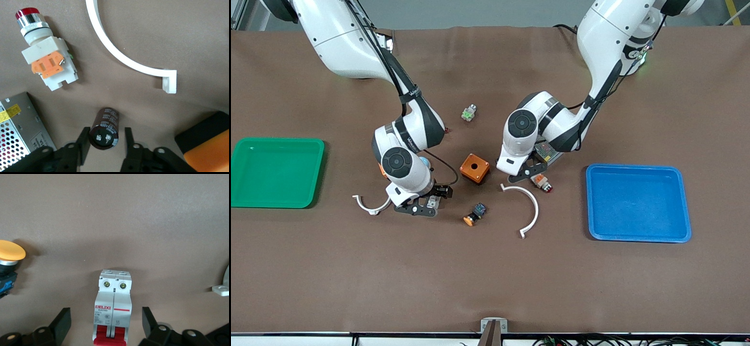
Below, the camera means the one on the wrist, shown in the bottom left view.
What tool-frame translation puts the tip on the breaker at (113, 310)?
Right by 0.009 meters; up by 0.016 meters; back by 0.031 meters.

